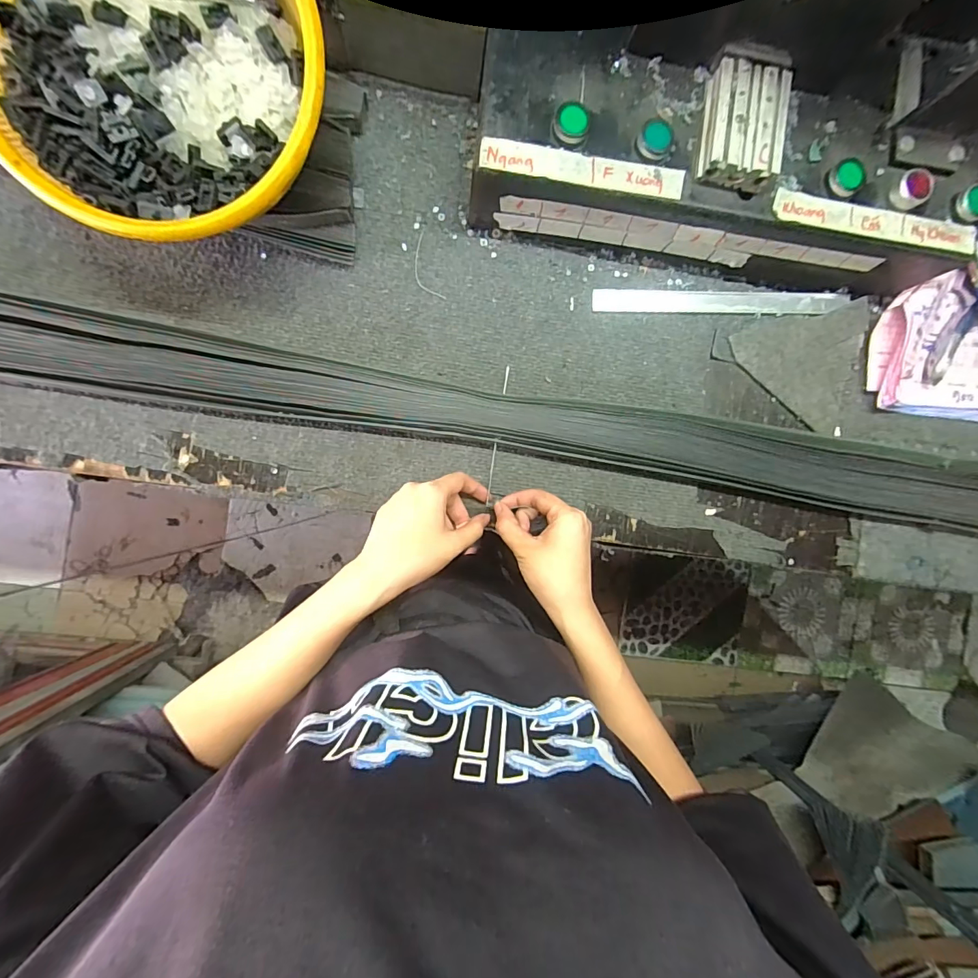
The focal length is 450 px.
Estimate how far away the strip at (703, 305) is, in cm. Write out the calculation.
Endpoints: (590, 300), (843, 305)
Physical size ≈ 25.5 cm
Size in pixels = sqrt((843 - 590)^2 + (305 - 300)^2) = 253 px
Distance from the camera = focal length * physical size / size in pixels = 450 * 25.5 / 253 = 45.4 cm
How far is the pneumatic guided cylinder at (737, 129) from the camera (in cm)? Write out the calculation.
Endpoints: (761, 47), (742, 197)
Physical size ≈ 12.0 cm
Size in pixels = sqrt((761 - 742)^2 + (197 - 47)^2) = 151 px
Distance from the camera = focal length * physical size / size in pixels = 450 * 12.0 / 151 = 35.8 cm
